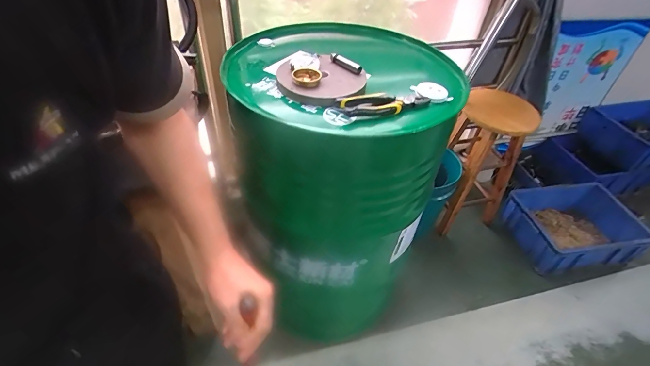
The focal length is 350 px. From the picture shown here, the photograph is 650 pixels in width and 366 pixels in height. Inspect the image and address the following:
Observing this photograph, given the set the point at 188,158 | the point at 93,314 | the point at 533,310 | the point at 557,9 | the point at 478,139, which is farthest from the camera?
the point at 478,139

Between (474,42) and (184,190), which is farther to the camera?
(474,42)

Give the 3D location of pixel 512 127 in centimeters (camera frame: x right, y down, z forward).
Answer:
(67.9, -19.9, 125.2)

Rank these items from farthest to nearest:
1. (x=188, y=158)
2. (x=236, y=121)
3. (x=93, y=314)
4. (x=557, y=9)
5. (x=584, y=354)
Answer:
(x=584, y=354) → (x=557, y=9) → (x=236, y=121) → (x=93, y=314) → (x=188, y=158)

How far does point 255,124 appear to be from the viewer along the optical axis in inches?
30.20

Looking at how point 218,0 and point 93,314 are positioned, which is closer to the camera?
point 93,314

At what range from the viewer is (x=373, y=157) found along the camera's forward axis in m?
0.739

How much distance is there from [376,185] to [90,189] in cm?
52.6

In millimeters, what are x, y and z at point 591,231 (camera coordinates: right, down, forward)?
(1211, 220, 1577)

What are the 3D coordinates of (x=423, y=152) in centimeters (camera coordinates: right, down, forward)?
(20.0, -6.2, 70.2)

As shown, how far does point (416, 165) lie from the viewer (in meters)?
0.726

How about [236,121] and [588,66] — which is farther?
[588,66]

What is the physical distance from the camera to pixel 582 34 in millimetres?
1416

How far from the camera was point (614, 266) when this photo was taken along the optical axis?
135.5 centimetres

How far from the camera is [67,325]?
495 mm

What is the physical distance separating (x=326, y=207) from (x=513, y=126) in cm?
86.6

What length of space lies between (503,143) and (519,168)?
0.147 meters

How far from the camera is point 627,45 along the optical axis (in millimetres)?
1400

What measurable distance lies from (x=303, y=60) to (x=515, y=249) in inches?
48.38

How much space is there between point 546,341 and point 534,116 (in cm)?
80.1

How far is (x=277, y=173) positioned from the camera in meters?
0.786

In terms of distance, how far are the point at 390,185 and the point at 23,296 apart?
25.43 inches

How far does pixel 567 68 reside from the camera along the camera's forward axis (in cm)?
160.1
